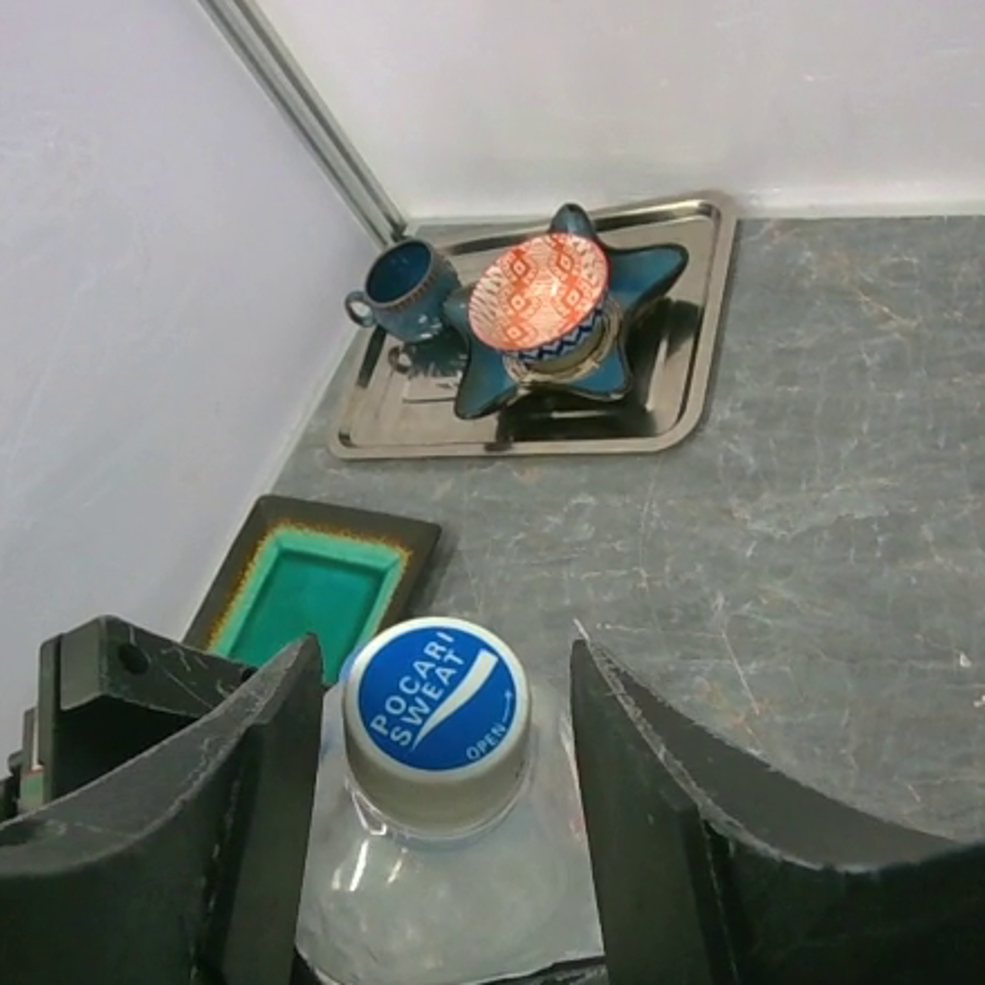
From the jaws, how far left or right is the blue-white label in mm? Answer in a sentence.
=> Seen from the wrist camera, the blue-white label is offset from the fingertips by 1 mm left.
